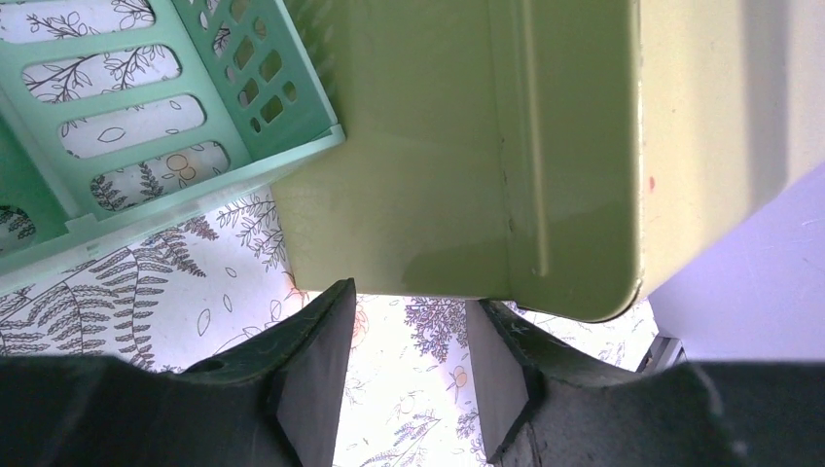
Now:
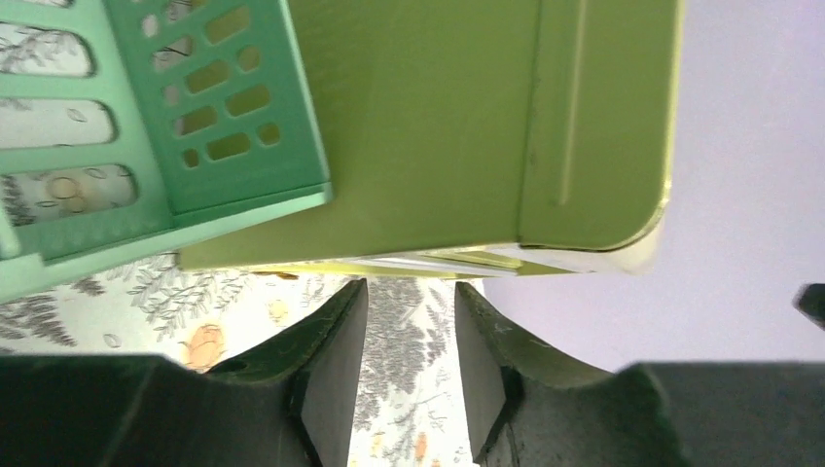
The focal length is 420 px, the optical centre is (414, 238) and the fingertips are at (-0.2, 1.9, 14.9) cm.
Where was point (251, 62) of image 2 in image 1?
[262, 32]
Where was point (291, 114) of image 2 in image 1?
[296, 70]
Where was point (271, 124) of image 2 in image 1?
[289, 82]
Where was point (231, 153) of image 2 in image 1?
[275, 114]
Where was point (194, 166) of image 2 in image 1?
[259, 131]
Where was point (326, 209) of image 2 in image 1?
[344, 154]
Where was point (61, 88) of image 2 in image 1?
[163, 89]
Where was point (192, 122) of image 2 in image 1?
[248, 94]
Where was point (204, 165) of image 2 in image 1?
[264, 129]
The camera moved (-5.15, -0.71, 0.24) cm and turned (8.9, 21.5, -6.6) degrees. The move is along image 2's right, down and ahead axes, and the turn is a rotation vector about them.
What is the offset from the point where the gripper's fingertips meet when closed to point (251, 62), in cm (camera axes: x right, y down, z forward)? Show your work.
Same point in image 1: (262, 32)
Lens distortion: small
Without the rotation = (262, 32) rotated by (-8.9, -21.5, 6.6) degrees = (94, 45)
Disparity in x = 94 - 251 = -157 px
Pixels from centre = 94 - 414 = -320 px
Depth = (focal length × move right - pixels from centre × move ahead) / disparity = (420 × (-5.15) - (-320) × 0.24) / (-157) = (-2163 - (-76.8)) / (-157) = -2086.2 / (-157) = 13.3 cm
Right of the camera = (x - centre x) × depth / focal length = (251 - 414) × 13.3 / 420 = -5.2 cm
Down from the camera = (y - centre y) × depth / focal length = (62 - 238) × 13.3 / 420 = -5.6 cm
From the fingertips = (right, down, depth) - fingertips = (-5.2, -5.6, 13.3) - (-0.2, 1.9, 14.9) = (-5.0, -7.5, -1.6) cm
If I closed now, would that point be between the fingertips? no
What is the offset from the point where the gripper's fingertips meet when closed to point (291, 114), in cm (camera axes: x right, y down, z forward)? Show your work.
Same point in image 1: (296, 70)
Lens distortion: small
Without the rotation = (296, 70) rotated by (-8.9, -21.5, 6.6) degrees = (130, 95)
Disparity in x = 130 - 291 = -161 px
Pixels from centre = 130 - 414 = -284 px
Depth = (focal length × move right - pixels from centre × move ahead) / disparity = (420 × (-5.15) - (-284) × 0.24) / (-161) = (-2163 - (-68.16)) / (-161) = -2094.84 / (-161) = 13.0 cm
Right of the camera = (x - centre x) × depth / focal length = (291 - 414) × 13.0 / 420 = -3.8 cm
Down from the camera = (y - centre y) × depth / focal length = (114 - 238) × 13.0 / 420 = -3.8 cm
From the fingertips = (right, down, depth) - fingertips = (-3.8, -3.8, 13.0) - (-0.2, 1.9, 14.9) = (-3.6, -5.7, -1.9) cm
If I closed now, would that point be between the fingertips? no
